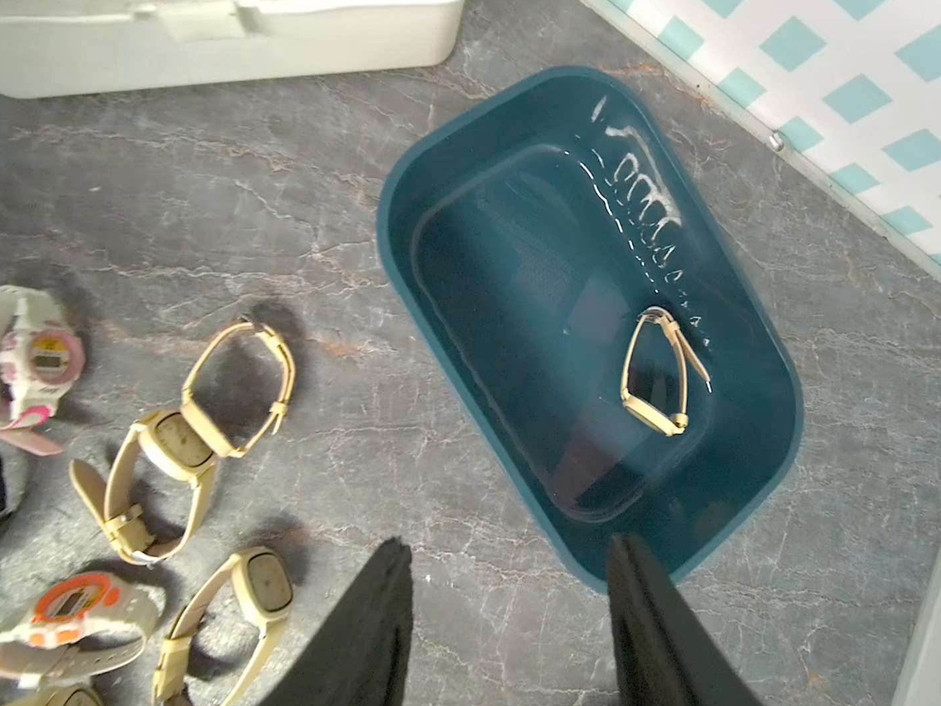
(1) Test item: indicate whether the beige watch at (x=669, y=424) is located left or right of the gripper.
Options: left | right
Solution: right
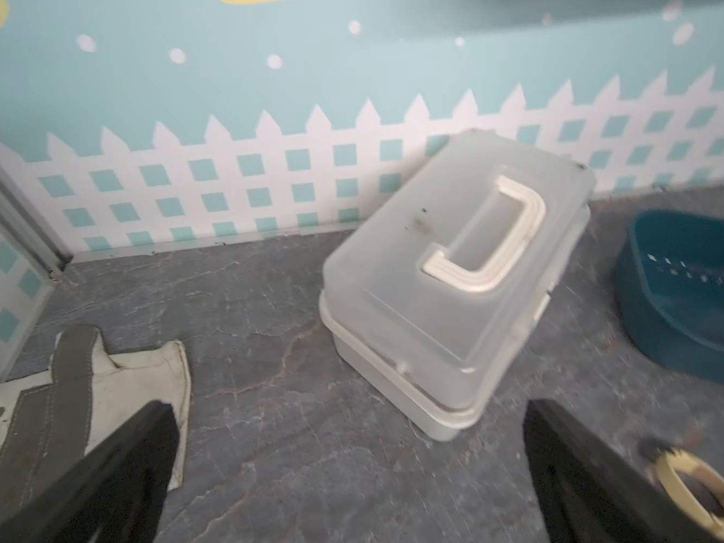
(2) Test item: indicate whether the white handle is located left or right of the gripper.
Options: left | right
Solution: right
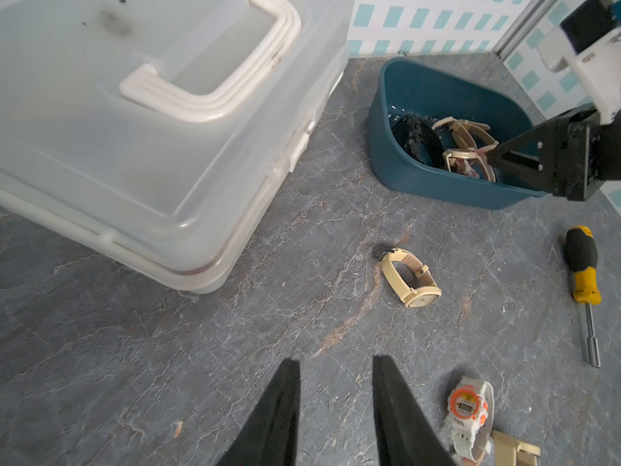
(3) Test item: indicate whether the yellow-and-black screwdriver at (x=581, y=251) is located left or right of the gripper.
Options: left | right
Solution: right
